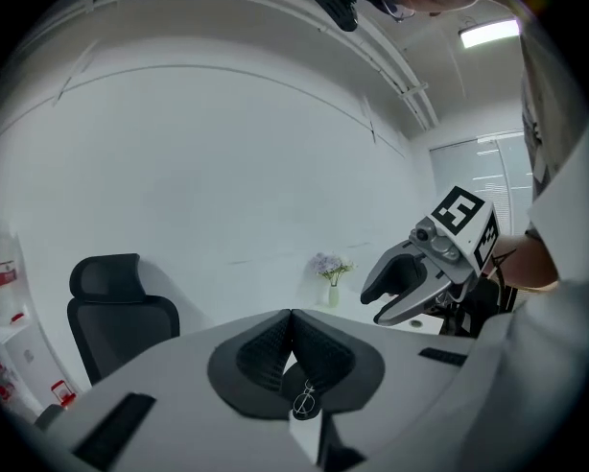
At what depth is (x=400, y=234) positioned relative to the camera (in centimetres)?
131.6

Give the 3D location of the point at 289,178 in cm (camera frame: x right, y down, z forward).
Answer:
(-2.5, -27.8, 67.5)

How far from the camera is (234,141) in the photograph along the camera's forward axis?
539mm

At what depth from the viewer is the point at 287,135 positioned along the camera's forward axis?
663 millimetres

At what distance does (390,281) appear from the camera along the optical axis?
19.4 centimetres

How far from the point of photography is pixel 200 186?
1.587 feet

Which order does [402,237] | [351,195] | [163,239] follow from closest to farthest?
[163,239] < [351,195] < [402,237]

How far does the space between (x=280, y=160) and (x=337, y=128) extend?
555 millimetres

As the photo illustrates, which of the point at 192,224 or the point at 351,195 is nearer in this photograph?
the point at 192,224

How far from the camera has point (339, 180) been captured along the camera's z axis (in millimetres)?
842

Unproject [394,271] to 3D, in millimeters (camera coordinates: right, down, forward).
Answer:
(152, 52, 191)

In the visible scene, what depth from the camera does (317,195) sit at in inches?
29.85

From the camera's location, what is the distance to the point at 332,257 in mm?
642

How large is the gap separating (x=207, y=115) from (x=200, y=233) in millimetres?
521

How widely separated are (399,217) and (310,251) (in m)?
1.18

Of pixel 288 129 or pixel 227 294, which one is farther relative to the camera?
pixel 288 129

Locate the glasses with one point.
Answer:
(304, 401)

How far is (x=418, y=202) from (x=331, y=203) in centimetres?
181.2
